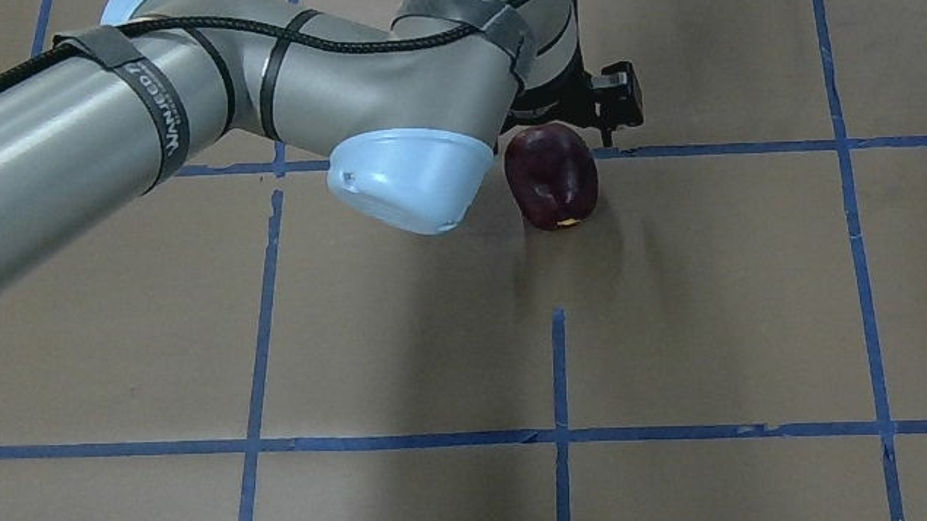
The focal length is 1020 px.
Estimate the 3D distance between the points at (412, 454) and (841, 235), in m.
0.388
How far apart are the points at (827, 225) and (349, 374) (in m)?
0.408
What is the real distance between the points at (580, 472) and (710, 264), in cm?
19.6
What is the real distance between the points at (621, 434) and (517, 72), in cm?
35.7
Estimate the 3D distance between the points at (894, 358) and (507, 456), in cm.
31.1
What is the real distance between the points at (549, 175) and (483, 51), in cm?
28.8
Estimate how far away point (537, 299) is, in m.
0.832
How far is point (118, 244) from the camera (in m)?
0.872
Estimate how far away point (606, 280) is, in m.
0.836
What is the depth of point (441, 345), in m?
0.823
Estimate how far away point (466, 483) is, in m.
0.774
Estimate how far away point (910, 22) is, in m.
0.918
